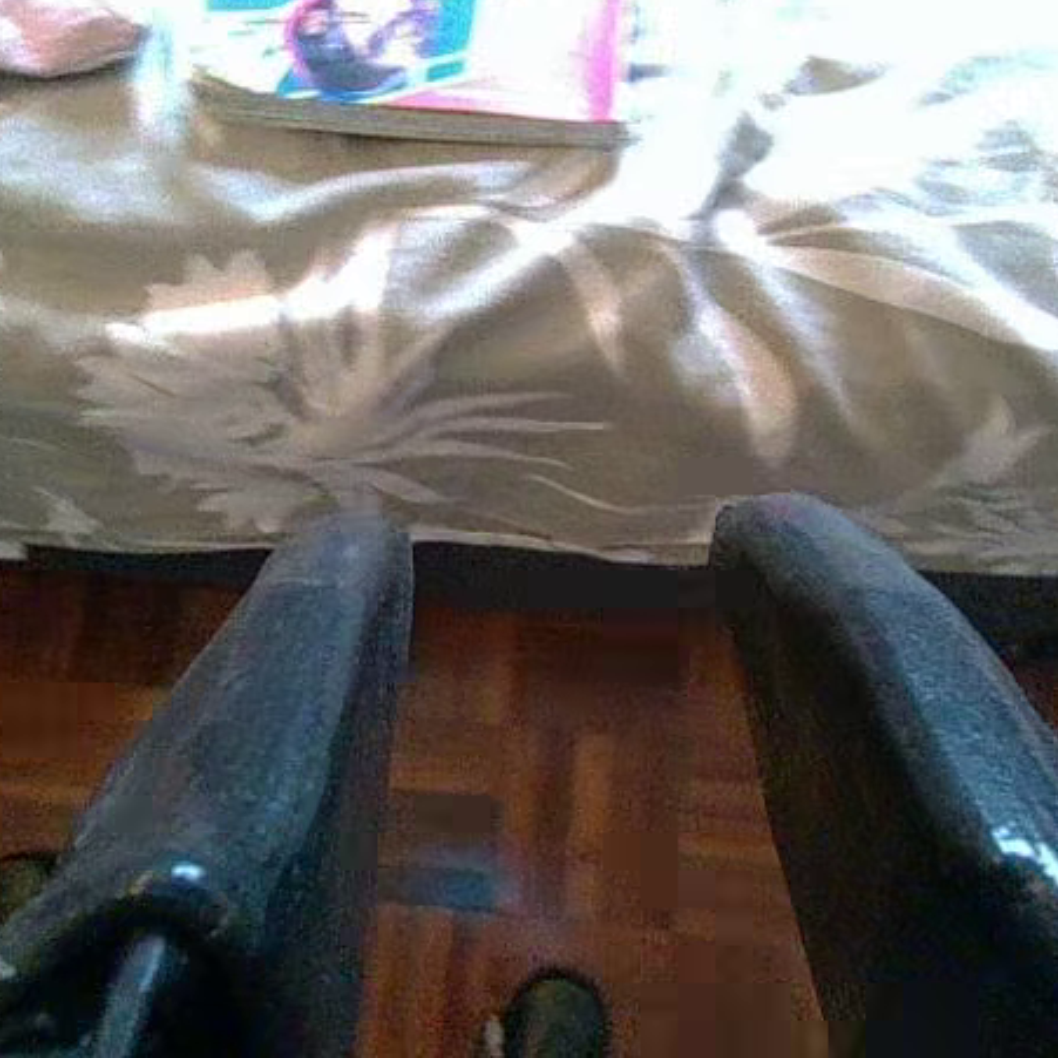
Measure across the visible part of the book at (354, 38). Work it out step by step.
Actual span ≈ 14.8 cm
Endpoints: (195, 38), (622, 38)
Span in pixels = 622 - 195 = 427 px
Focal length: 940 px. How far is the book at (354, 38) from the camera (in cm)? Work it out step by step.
Depth = focal length * actual span / span in pixels = 940 * 14.8 / 427 = 32.6 cm
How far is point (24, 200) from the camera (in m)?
0.33
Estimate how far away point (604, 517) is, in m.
0.42
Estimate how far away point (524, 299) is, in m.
0.33
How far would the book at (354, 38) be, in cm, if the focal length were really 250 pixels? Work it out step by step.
Depth = focal length * actual span / span in pixels = 250 * 14.8 / 427 = 8.7 cm
